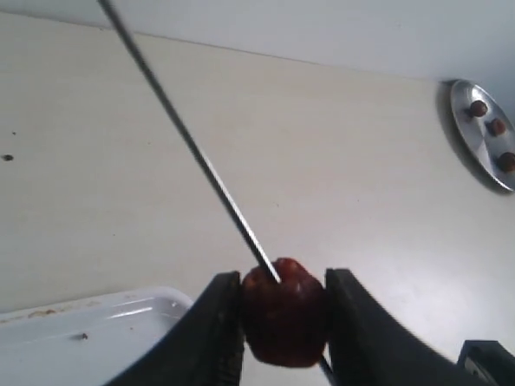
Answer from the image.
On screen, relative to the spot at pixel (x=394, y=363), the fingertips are higher.
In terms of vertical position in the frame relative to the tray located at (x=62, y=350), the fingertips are further up.
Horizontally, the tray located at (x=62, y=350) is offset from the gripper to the left.
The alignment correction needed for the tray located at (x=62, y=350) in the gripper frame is 11.7 cm left and 9.3 cm down.
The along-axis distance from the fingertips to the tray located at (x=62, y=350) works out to 8.8 cm.
